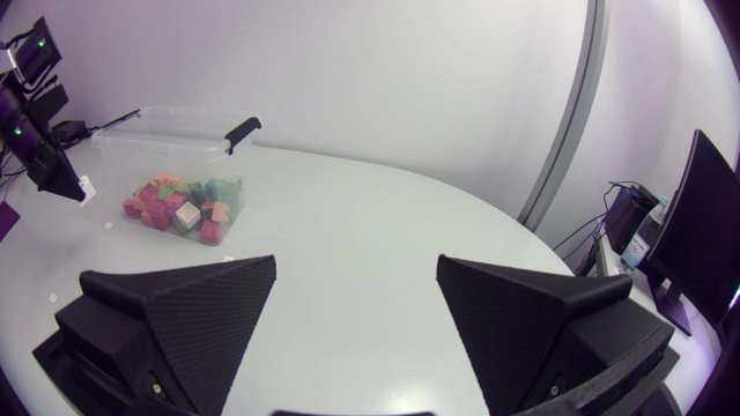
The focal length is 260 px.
Question: Not the pixel distance, the real one: how far is the spot at pixel (498, 41) from the spot at pixel (274, 247)? (in m)
Answer: ~0.792 metres

Question: Which is farther from the spot the photo was taken from, the spot at pixel (157, 214) or the spot at pixel (498, 41)?
Answer: the spot at pixel (498, 41)

Question: Which object, the spot at pixel (274, 247) or the spot at pixel (480, 292), has more distance to the camera?
Answer: the spot at pixel (274, 247)

Question: So how far away from us is the spot at pixel (148, 259) in this picture? (in m)
Answer: ~0.308 metres

Question: What is the true 3D distance from the spot at pixel (480, 292) to the spot at pixel (179, 127)? (in m)
Answer: ~0.548 metres

Question: Looking at this photo, is the spot at pixel (454, 194) or the spot at pixel (179, 127) farther from where the picture was taken?
Answer: the spot at pixel (454, 194)

